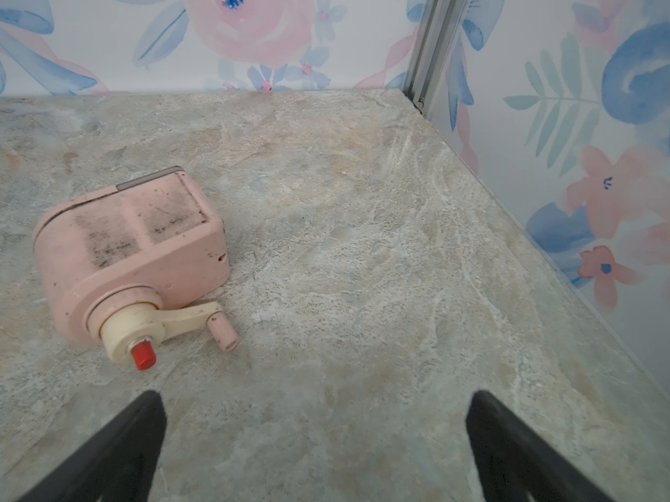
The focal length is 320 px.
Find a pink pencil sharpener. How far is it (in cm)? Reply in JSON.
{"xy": [130, 253], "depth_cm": 16.0}
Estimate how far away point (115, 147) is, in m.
0.303
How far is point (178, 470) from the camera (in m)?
0.152
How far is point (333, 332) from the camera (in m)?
0.207
